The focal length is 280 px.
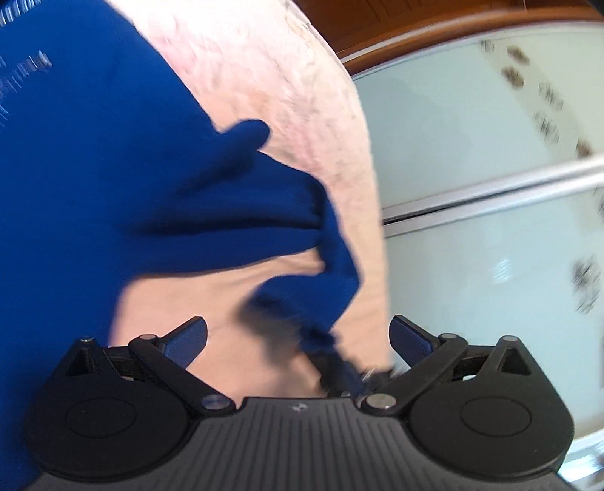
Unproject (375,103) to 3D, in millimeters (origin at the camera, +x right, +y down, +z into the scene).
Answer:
(324, -620, 1043)

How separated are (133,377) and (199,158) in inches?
5.37

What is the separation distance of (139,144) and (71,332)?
0.108 meters

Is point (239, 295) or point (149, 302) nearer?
point (149, 302)

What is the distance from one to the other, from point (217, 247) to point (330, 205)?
5.45 inches

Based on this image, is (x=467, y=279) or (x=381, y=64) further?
(x=381, y=64)

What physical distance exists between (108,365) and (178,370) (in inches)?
0.96

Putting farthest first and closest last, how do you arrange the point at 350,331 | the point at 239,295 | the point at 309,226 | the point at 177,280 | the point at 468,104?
the point at 468,104, the point at 350,331, the point at 309,226, the point at 239,295, the point at 177,280

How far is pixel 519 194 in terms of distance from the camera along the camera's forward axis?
1.997 ft

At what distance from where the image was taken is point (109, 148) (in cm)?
12.0

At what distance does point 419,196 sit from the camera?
32.25 inches

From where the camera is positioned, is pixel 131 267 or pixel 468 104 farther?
pixel 468 104

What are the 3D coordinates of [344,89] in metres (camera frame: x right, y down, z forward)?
(0.093, -0.325, 0.498)

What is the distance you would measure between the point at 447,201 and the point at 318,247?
63.6cm

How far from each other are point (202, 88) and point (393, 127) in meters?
0.943

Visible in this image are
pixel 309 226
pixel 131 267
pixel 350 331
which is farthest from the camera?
pixel 350 331

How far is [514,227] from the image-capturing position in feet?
2.014

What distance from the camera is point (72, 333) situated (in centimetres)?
9.1

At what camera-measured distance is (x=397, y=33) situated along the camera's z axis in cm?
175.5

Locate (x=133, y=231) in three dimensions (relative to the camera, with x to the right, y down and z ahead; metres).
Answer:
(-0.086, -0.010, 0.128)

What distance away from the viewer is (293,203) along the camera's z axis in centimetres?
24.7

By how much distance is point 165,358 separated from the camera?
0.078 metres

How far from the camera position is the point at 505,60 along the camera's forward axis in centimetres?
69.9
